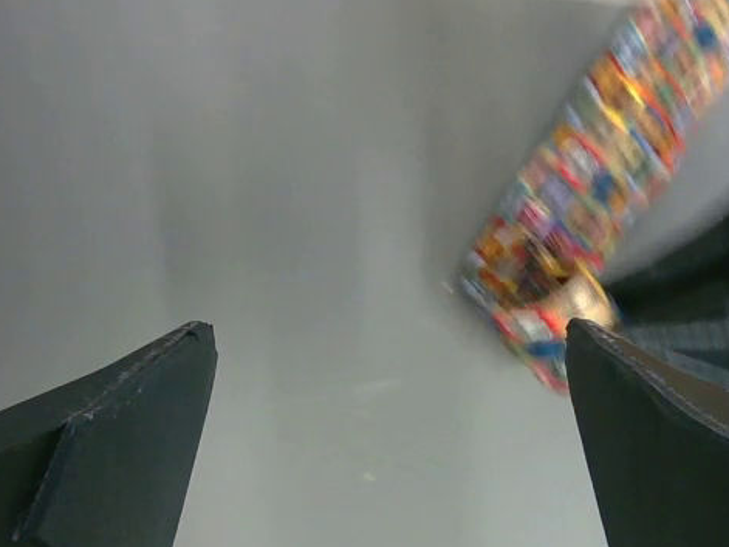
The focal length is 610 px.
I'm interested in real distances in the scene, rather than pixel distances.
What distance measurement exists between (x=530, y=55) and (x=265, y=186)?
0.149 m

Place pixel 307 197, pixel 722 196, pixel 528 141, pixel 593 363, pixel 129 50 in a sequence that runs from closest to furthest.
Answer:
pixel 593 363, pixel 129 50, pixel 307 197, pixel 528 141, pixel 722 196

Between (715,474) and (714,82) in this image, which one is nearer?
(715,474)

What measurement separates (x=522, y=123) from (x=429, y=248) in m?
0.080

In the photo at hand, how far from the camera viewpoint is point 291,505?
25.9 cm

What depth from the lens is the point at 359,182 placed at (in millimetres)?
259

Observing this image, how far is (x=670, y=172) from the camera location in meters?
0.337

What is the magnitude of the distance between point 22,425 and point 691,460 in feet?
0.315

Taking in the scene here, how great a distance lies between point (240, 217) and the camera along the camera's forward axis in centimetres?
23.9

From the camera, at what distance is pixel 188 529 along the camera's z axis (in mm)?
242

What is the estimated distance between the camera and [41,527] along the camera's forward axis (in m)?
0.080

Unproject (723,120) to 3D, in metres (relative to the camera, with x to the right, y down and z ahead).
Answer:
(0.218, -0.093, 0.354)

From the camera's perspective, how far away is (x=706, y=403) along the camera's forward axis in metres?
0.091

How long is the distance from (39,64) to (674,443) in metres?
0.218

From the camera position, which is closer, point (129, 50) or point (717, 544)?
point (717, 544)

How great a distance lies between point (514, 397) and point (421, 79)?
0.162 meters

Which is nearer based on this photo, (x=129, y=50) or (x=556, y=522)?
(x=129, y=50)

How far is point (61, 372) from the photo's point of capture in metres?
0.217

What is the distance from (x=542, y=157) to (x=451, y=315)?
0.300 feet

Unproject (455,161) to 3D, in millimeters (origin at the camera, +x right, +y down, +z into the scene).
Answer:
(42, -52, 279)

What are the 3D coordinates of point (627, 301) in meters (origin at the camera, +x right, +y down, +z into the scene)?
(0.109, 0.012, 0.247)

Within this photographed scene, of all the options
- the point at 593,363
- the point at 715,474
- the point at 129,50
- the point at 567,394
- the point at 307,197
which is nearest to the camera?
the point at 715,474

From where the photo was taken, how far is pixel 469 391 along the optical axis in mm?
293
